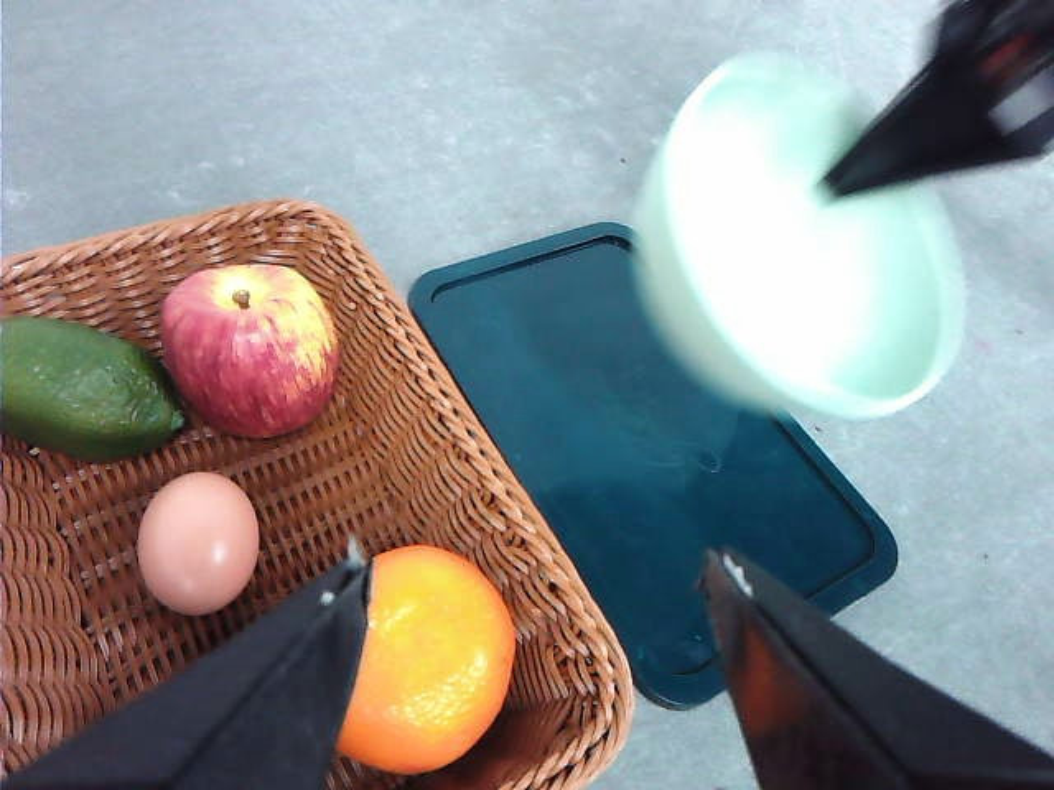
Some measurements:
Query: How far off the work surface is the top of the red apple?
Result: approximately 0.084m
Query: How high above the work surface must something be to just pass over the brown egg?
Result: approximately 0.051m
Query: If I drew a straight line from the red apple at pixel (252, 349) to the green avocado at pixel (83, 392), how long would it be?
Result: approximately 0.068m
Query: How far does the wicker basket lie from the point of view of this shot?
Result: approximately 0.348m
